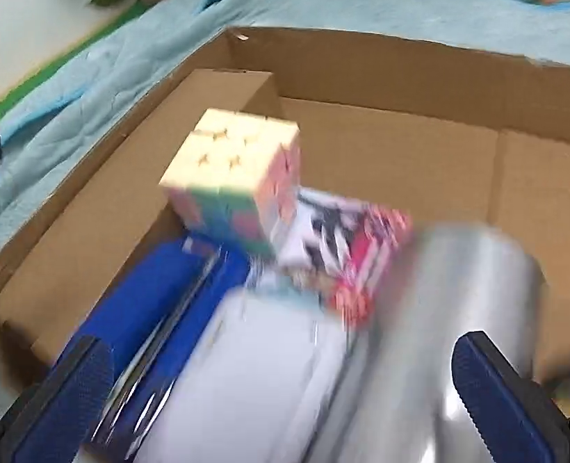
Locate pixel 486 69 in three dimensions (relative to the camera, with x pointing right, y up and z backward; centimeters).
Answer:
(14.9, 11.7, -27.2)

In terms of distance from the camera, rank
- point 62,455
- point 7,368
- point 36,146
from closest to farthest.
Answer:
point 62,455 < point 7,368 < point 36,146

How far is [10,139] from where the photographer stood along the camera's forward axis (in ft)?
1.318

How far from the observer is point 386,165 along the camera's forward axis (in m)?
0.311

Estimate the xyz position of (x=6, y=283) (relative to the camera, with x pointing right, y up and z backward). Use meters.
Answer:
(-0.156, -0.030, -0.202)

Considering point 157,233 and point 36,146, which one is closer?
point 157,233

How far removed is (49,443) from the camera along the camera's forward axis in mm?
69

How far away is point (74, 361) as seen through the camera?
0.087m

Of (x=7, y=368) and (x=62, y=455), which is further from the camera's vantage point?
(x=7, y=368)

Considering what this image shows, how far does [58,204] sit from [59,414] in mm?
182

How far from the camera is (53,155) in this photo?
0.376 meters

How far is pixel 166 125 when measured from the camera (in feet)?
0.869

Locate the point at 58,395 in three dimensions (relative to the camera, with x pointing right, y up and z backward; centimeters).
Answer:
(-4.7, -3.5, -7.6)

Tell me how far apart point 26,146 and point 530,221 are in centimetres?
45.5

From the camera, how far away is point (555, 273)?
226 millimetres

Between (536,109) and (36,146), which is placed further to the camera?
(36,146)

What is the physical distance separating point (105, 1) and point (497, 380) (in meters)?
0.915

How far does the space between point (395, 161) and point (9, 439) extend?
299 millimetres

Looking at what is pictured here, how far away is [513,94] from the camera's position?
0.899ft

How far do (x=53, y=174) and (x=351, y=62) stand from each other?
0.978 feet

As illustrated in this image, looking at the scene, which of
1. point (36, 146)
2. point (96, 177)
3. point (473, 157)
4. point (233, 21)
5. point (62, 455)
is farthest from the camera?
point (233, 21)

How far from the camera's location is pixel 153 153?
0.248 metres

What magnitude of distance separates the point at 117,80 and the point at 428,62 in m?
0.338
